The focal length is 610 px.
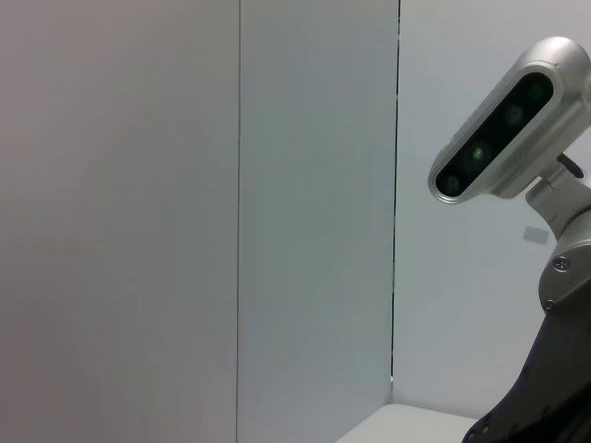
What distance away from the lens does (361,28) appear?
797 mm

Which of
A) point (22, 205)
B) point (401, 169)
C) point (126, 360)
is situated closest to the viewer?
point (22, 205)

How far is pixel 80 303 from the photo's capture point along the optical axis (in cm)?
43.1

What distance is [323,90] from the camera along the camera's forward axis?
0.72 metres

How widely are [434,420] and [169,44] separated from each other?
63.8cm

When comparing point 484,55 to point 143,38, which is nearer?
point 143,38

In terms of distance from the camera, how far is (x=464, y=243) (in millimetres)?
855

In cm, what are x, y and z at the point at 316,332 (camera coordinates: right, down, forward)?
(2.5, 13.3, 73.1)

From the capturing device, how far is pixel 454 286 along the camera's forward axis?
866mm

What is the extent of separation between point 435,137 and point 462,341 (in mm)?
289

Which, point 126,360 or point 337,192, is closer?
point 126,360

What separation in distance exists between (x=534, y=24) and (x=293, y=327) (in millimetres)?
492

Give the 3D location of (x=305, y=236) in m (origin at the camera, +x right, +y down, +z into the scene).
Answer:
(0.012, 0.017, 0.701)

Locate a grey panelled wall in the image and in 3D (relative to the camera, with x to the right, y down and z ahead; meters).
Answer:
(168, 179), at (-0.105, -0.035, 0.503)

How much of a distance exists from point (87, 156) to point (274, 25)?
280mm

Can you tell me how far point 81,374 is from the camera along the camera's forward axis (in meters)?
0.43

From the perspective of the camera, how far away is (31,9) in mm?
388

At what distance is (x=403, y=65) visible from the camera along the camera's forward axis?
87.5cm
